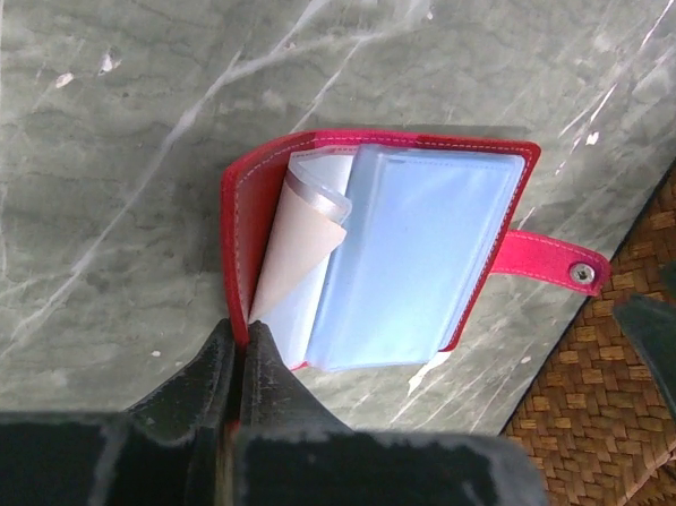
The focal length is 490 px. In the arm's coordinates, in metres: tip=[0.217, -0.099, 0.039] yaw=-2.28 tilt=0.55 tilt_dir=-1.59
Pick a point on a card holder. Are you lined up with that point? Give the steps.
Card holder: at (479, 168)
Spot straight below the gripper: (211, 279)
Gap right in the image ≈ 0.098 m
Gap up in the image ≈ 0.034 m
Image right, in the arm's axes = (cos(yaw), sin(yaw)) = (cos(-2.28), sin(-2.28)) = (-0.651, -0.759)
Image up, in the arm's axes = (-sin(yaw), cos(yaw)) = (0.759, -0.651)
Move = gap right × image right + gap up × image up = 0.098 × (-0.651, -0.759) + 0.034 × (0.759, -0.651) = (-0.038, -0.097) m
Target = tip + move = (0.217, -0.099) + (-0.038, -0.097) = (0.179, -0.196) m
Length of the move = √((-0.038)² + (-0.097)²) = 0.104 m
Lined up (within 0.02 m)? 0.104 ≥ 0.02, so no
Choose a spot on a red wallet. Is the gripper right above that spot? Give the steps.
Red wallet: at (527, 254)
Spot straight below the gripper: (211, 279)
Gap right in the image ≈ 0.144 m
Gap up in the image ≈ -0.013 m (measured parallel to the ground, though from here the point appears above the landing spot)
Image right, in the arm's axes = (cos(yaw), sin(yaw)) = (cos(-2.28), sin(-2.28)) = (-0.651, -0.759)
Image up, in the arm's axes = (-sin(yaw), cos(yaw)) = (0.759, -0.651)
Move = gap right × image right + gap up × image up = 0.144 × (-0.651, -0.759) + (-0.013) × (0.759, -0.651) = (-0.104, -0.101) m
Target = tip + move = (0.217, -0.099) + (-0.104, -0.101) = (0.113, -0.200) m
Length of the move = √((-0.104)² + (-0.101)²) = 0.145 m
Lined up (within 0.02 m)? 0.145 ≥ 0.02, so no
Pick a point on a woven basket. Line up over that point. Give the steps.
Woven basket: at (590, 423)
Spot straight below the gripper: (211, 279)
Gap right in the image ≈ 0.211 m
Gap up in the image ≈ -0.127 m
Image right, in the arm's axes = (cos(yaw), sin(yaw)) = (cos(-2.28), sin(-2.28)) = (-0.651, -0.759)
Image up, in the arm's axes = (-sin(yaw), cos(yaw)) = (0.759, -0.651)
Move = gap right × image right + gap up × image up = 0.211 × (-0.651, -0.759) + (-0.127) × (0.759, -0.651) = (-0.234, -0.077) m
Target = tip + move = (0.217, -0.099) + (-0.234, -0.077) = (-0.017, -0.176) m
Length of the move = √((-0.234)² + (-0.077)²) = 0.246 m
Already lined up (within 0.02 m)? 0.246 ≥ 0.02, so no
